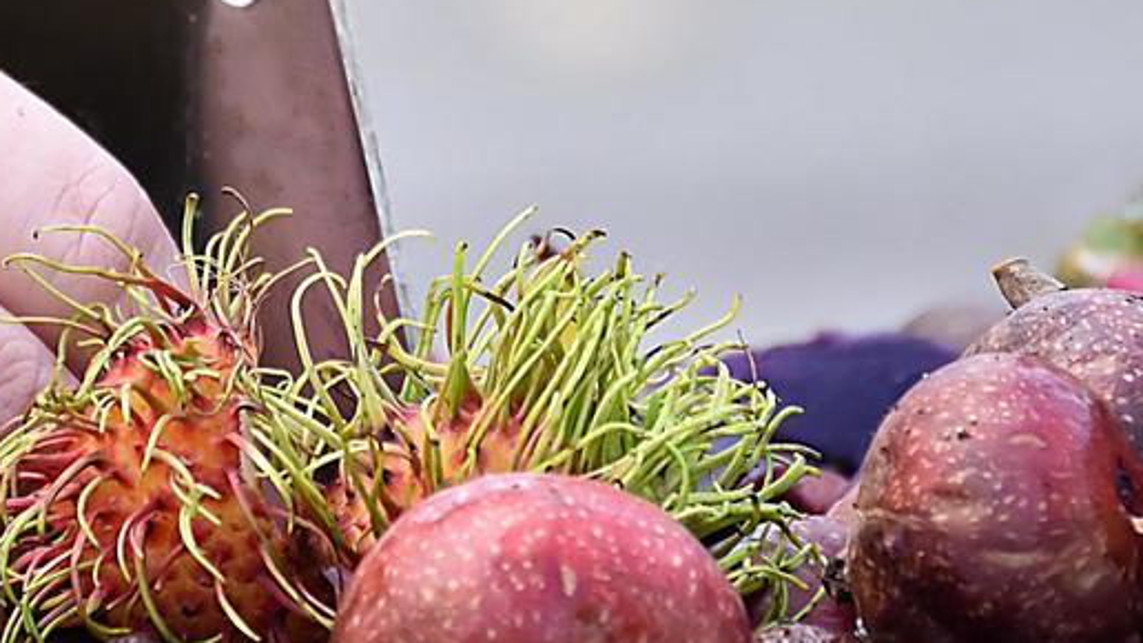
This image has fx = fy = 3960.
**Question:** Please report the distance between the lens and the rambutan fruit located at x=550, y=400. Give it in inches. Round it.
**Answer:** around 16 in

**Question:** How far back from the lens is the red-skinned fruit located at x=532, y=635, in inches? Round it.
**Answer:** around 15 in

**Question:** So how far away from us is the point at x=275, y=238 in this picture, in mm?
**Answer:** around 512 mm

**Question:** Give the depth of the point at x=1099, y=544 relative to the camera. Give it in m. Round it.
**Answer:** around 0.39 m

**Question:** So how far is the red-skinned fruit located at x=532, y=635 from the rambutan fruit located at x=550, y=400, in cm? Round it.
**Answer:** around 5 cm

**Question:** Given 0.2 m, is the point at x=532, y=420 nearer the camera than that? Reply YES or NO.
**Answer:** NO

